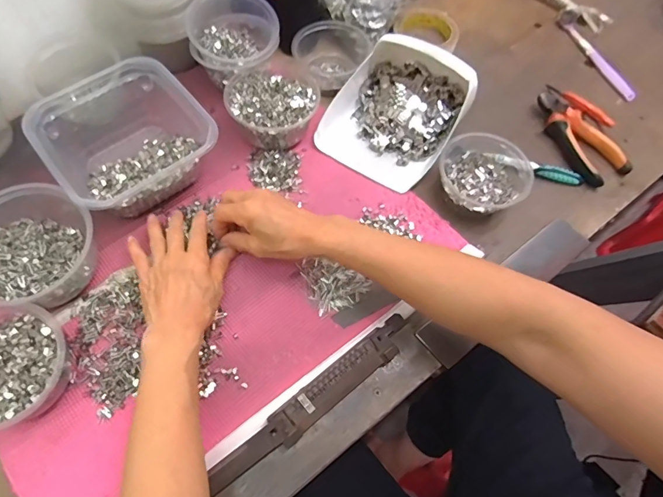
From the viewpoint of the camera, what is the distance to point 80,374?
1.302ft

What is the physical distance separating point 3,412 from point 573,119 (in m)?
0.74

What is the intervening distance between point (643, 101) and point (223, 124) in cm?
60.4

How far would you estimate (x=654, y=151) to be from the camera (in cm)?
60.6

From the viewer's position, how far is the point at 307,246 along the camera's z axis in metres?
0.41

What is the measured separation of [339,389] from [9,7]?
0.60m

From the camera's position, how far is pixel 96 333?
0.42 meters

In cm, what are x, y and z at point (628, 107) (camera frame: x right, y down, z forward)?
(42.4, -20.1, 65.6)

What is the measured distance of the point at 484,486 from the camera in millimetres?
593

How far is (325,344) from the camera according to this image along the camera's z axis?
44.0 centimetres

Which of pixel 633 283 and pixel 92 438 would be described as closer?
pixel 92 438

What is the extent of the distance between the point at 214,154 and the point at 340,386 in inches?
13.00

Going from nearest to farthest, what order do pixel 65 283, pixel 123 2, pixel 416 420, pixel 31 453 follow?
pixel 31 453, pixel 65 283, pixel 123 2, pixel 416 420

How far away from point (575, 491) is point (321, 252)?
1.527 feet

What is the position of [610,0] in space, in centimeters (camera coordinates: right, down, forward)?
(47.2, -42.1, 78.7)

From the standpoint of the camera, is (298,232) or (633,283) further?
(633,283)

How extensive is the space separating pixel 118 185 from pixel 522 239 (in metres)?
0.48

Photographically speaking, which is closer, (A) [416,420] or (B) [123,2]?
(B) [123,2]

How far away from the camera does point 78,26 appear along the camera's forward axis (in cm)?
56.3

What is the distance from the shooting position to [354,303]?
0.47 metres

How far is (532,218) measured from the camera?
550 mm

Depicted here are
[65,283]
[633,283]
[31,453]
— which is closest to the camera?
[31,453]

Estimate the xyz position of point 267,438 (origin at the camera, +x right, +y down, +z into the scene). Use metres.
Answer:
(-0.060, 0.178, 0.376)
